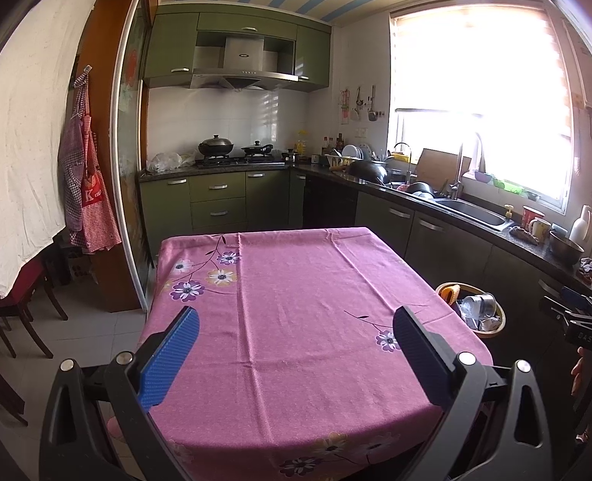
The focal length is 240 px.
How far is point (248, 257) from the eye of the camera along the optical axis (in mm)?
582

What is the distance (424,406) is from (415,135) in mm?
1812

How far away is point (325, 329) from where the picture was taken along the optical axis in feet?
1.199

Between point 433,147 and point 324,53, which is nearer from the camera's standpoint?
point 433,147

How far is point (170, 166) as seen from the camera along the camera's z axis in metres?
1.729

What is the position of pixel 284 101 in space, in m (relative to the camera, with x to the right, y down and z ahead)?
(-0.127, -1.508, 2.234)

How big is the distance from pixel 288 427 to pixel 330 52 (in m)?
2.742

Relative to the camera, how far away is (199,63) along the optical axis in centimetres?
164.1

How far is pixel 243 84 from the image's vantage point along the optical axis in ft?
5.904

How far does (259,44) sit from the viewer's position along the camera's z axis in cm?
161.1

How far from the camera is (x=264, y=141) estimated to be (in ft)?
7.530

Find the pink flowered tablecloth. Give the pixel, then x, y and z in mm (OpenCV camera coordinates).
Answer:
(297,299), at (4, 112, 438)

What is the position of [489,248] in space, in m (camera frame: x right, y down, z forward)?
(0.719, 0.028, 0.660)

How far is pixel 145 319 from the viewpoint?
120.5cm

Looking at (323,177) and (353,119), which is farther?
(353,119)

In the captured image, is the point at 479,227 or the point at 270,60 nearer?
the point at 479,227

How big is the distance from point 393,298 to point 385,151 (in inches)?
62.51

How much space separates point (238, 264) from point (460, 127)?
1593 mm
